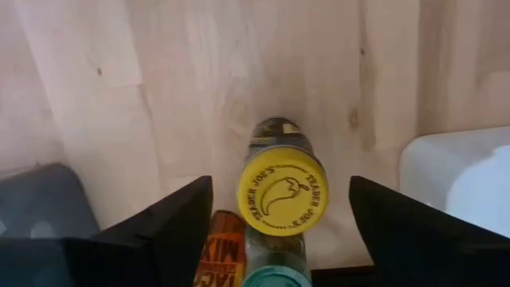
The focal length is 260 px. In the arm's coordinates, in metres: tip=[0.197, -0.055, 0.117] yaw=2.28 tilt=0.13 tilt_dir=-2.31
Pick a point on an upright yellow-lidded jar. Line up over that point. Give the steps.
Upright yellow-lidded jar: at (282, 191)
Where the gripper would land: (278, 176)
Offset right in the image ≈ 0.002 m
Offset up in the image ≈ -0.008 m
Image right, in the arm's axes = (cos(yaw), sin(yaw)) = (cos(2.28), sin(2.28)) = (-0.651, 0.759)
Image up, in the arm's axes = (-sin(yaw), cos(yaw)) = (-0.759, -0.651)
Move = offset right × image right + offset up × image up = 0.002 × (-0.651, 0.759) + (-0.008) × (-0.759, -0.651) = (0.005, 0.007) m
Target = tip + move = (0.197, -0.055) + (0.005, 0.007) = (0.202, -0.048) m
Distance to move = √(0.005² + 0.007²) = 0.009 m
Already lined up (within 0.02 m)? 0.009 < 0.02, so yes
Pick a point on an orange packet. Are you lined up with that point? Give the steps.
Orange packet: at (227, 243)
Where the gripper would land: (278, 176)
Offset right in the image ≈ -0.037 m
Offset up in the image ≈ -0.084 m
Image right, in the arm's axes = (cos(yaw), sin(yaw)) = (cos(2.28), sin(2.28)) = (-0.651, 0.759)
Image up, in the arm's axes = (-sin(yaw), cos(yaw)) = (-0.759, -0.651)
Move = offset right × image right + offset up × image up = -0.037 × (-0.651, 0.759) + (-0.084) × (-0.759, -0.651) = (0.088, 0.027) m
Target = tip + move = (0.197, -0.055) + (0.088, 0.027) = (0.285, -0.028) m
Distance to move = √(0.088² + 0.027²) = 0.092 m
Lined up (within 0.02 m)? 0.092 ≥ 0.02, so no
